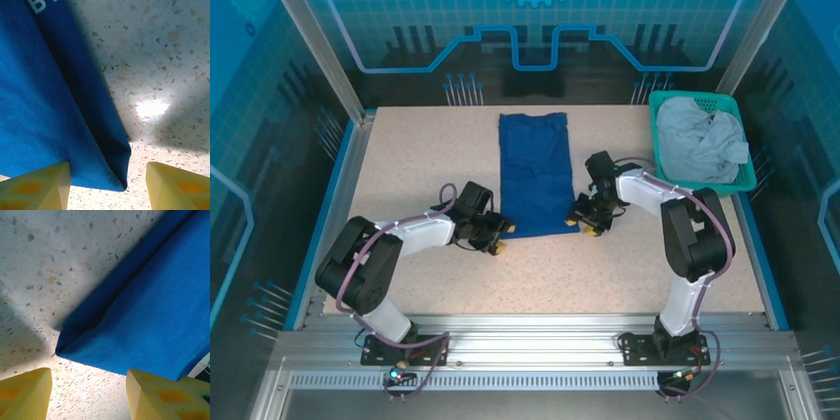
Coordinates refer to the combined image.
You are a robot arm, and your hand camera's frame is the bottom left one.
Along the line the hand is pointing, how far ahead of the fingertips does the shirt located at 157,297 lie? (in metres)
0.031 m
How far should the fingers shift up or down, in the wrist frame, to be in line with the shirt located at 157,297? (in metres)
0.035 m up
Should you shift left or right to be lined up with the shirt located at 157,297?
right
